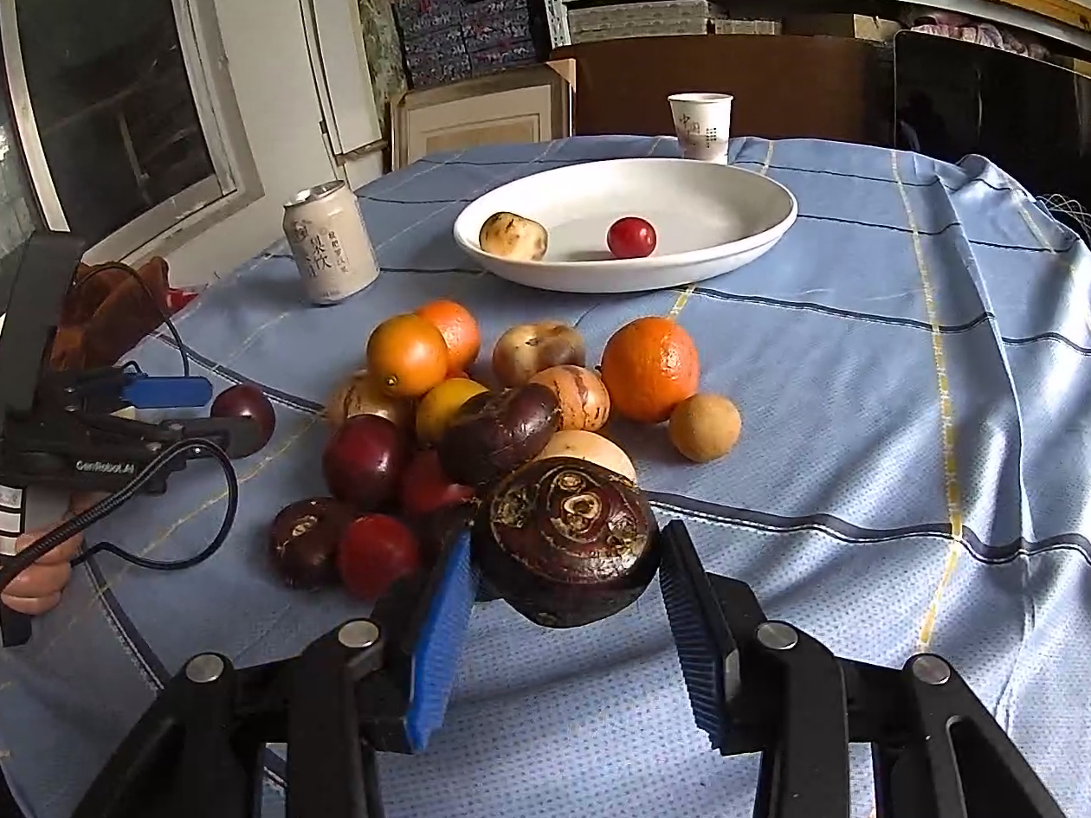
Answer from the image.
> Would the horizontal pixel coordinate of the centre be larger than that of the small red fruit at 377,553?
yes
> Which way, left or right in the camera view, would the small red fruit at 377,553 need to slide to close the horizontal gap with the dark chestnut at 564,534?
right
